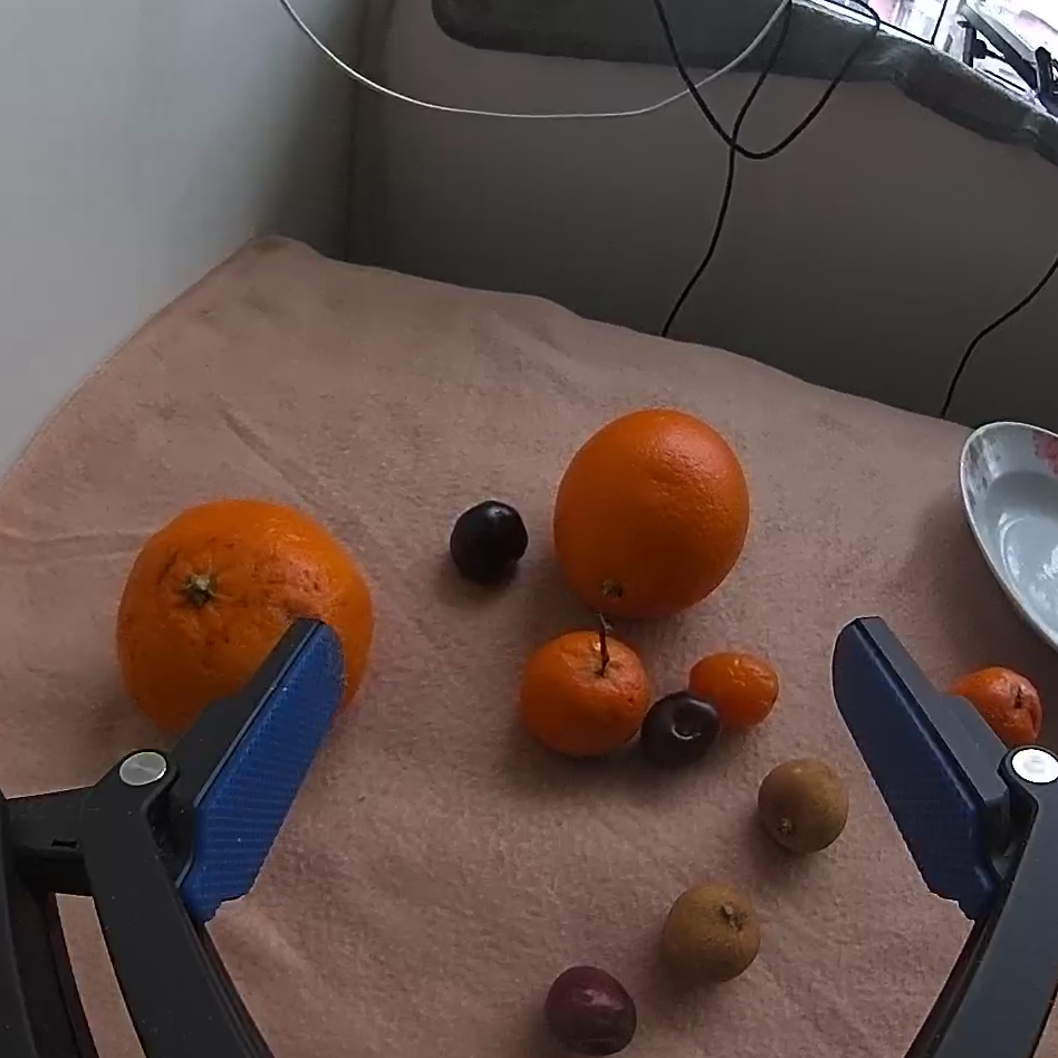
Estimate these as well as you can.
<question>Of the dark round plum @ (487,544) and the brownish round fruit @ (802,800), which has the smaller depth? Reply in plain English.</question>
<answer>Looks like the brownish round fruit.</answer>
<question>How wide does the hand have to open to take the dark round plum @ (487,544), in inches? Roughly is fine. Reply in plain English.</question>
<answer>About 1 inch across.</answer>
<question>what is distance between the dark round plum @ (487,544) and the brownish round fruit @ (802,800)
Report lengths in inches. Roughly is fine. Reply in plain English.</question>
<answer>About 5 inches apart.</answer>
